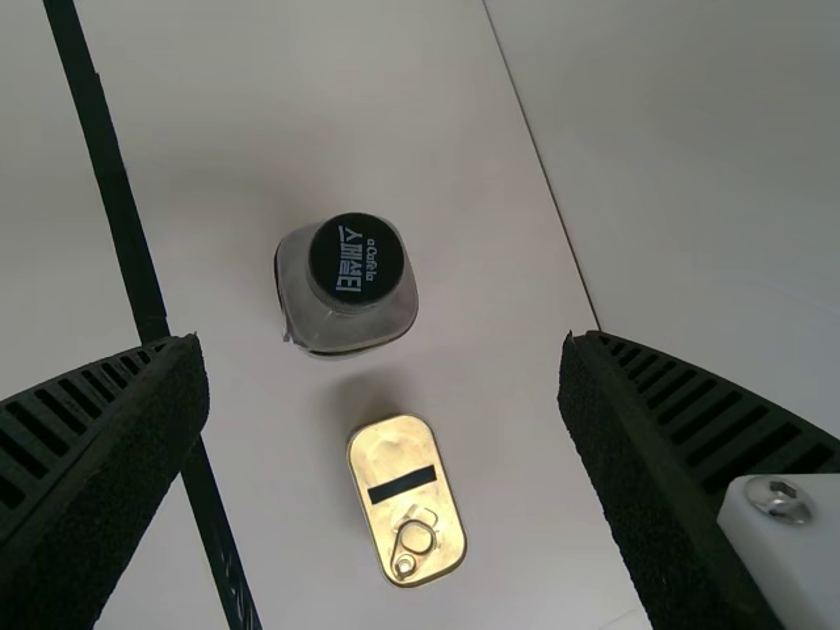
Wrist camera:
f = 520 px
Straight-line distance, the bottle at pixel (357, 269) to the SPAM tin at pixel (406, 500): one hundred seventy-one millimetres.
